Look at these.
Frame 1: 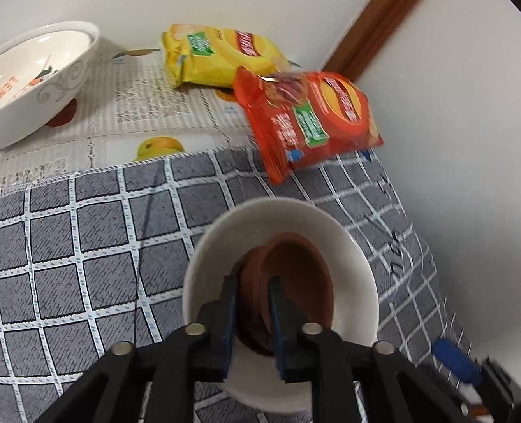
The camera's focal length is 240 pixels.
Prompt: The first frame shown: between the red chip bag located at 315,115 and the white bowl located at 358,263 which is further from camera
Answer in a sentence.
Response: Of the red chip bag located at 315,115 and the white bowl located at 358,263, the camera is farther from the red chip bag.

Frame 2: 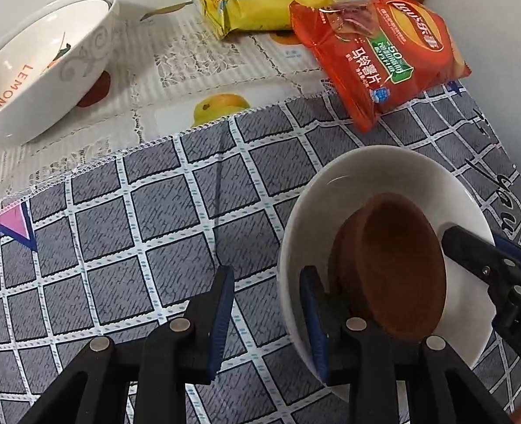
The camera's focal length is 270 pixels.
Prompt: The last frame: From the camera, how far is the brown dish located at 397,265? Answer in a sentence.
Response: The brown dish located at 397,265 has a depth from the camera of 11.0 cm.

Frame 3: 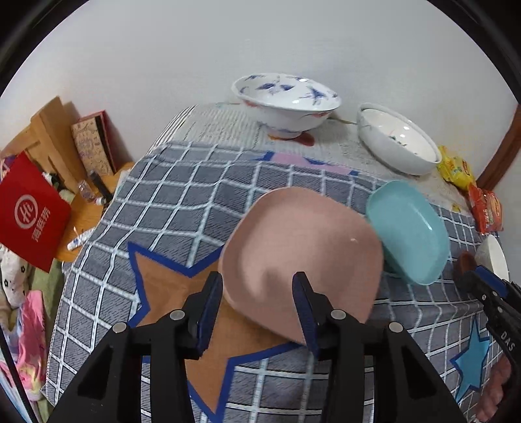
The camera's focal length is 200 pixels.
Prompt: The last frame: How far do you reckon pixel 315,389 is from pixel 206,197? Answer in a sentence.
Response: Pixel 315,389 and pixel 206,197 sit about 23.0 cm from each other.

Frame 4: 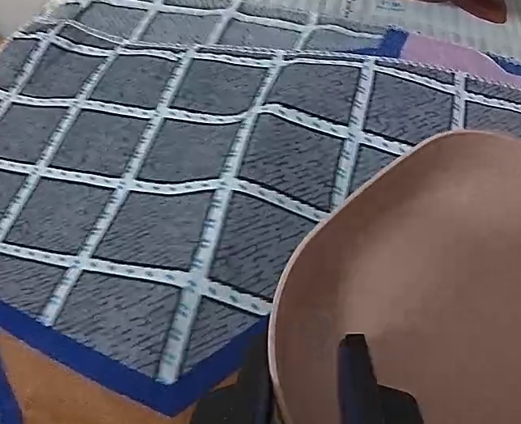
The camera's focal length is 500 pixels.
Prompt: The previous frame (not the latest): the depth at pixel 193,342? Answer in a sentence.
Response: Measured from the camera, pixel 193,342 is 6.5 cm away.

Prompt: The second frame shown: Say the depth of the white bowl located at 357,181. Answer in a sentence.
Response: The distance from the camera to the white bowl located at 357,181 is 12.3 cm.

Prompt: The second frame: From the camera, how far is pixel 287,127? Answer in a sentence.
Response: Looking through the camera, pixel 287,127 is about 18.1 cm away.

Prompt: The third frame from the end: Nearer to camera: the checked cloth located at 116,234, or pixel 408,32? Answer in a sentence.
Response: Looking at the checked cloth located at 116,234 and pixel 408,32, the camera sits closer to the checked cloth located at 116,234.

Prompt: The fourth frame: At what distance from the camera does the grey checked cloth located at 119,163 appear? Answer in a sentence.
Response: The camera is separated from the grey checked cloth located at 119,163 by 19.5 cm.

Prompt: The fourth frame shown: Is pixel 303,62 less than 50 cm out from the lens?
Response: Yes.

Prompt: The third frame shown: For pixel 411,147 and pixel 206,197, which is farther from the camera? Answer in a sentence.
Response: Comparing how far pixel 411,147 and pixel 206,197 are from the camera, the farther is pixel 411,147.

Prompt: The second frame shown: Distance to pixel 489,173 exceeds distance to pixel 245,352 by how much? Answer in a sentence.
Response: The extra depth of pixel 489,173 over pixel 245,352 is 5.1 cm.

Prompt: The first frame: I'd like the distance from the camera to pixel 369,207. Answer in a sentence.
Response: The photo places pixel 369,207 at a depth of 26.5 cm.

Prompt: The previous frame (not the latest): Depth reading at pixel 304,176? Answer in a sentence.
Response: Relative to the camera, pixel 304,176 sits at a depth of 24.9 cm.

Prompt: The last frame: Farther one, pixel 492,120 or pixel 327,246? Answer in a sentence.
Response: Depth comparison of pixel 492,120 and pixel 327,246: the farther is pixel 492,120.

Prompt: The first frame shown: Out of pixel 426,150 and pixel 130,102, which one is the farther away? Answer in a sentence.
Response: Measured from the camera, the farther of pixel 426,150 and pixel 130,102 is pixel 426,150.

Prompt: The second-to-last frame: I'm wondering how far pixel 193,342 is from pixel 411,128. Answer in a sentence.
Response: A straight line from pixel 411,128 to pixel 193,342 would be 52.4 cm long.

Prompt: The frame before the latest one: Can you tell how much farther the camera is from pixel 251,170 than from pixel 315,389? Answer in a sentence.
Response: The range offset of pixel 251,170 beyond pixel 315,389 is 11.8 cm.

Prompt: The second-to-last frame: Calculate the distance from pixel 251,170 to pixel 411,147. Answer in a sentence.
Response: The Euclidean distance from pixel 251,170 to pixel 411,147 measures 37.3 cm.

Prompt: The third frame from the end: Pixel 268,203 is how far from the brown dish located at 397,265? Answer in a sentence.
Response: The vector from the brown dish located at 397,265 to pixel 268,203 has a length of 8.3 cm.

